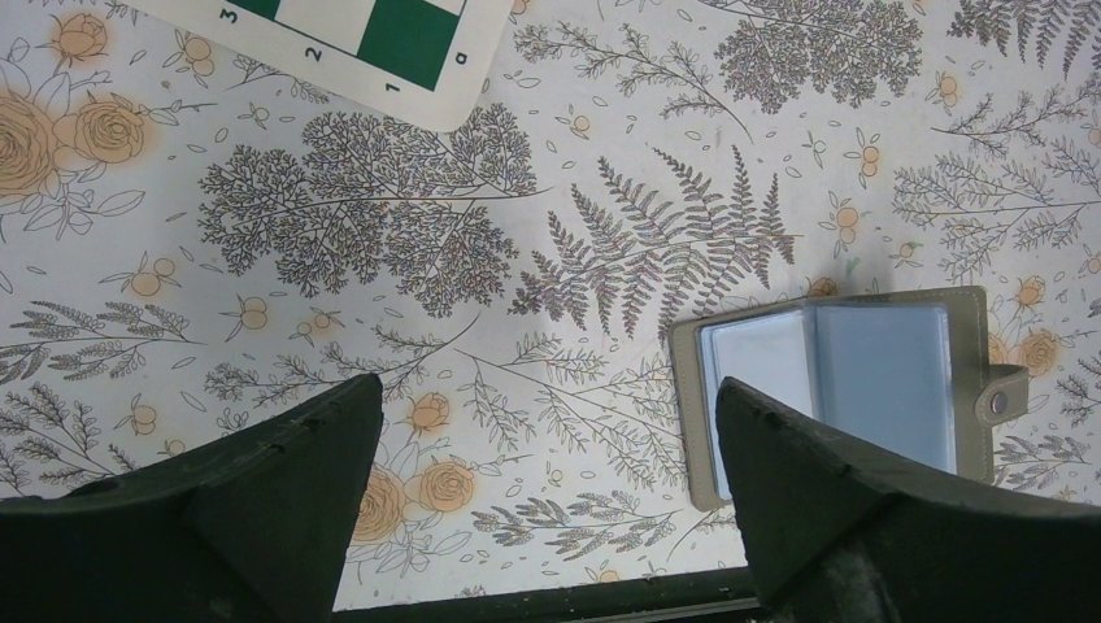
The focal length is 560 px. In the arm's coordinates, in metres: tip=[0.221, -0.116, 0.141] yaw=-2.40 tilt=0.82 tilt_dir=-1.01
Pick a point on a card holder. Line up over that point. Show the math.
Card holder: at (984, 399)
Spot straight below the gripper: (500, 336)
Offset right in the image ≈ 0.206 m
Offset up in the image ≈ -0.023 m
Image right, in the arm's axes = (cos(yaw), sin(yaw)) = (cos(-2.40), sin(-2.40)) = (-0.737, -0.675)
Image up, in the arm's axes = (-sin(yaw), cos(yaw)) = (0.675, -0.737)
Move = offset right * image right + offset up * image up = 0.206 * (-0.737, -0.675) + (-0.023) * (0.675, -0.737) = (-0.167, -0.122) m
Goal = tip + move = (0.221, -0.116) + (-0.167, -0.122) = (0.054, -0.238) m
Distance to move = sqrt((-0.167)^2 + (-0.122)^2) = 0.207 m
Lined up before moving (within 0.02 m)? 0.207 >= 0.02, so no
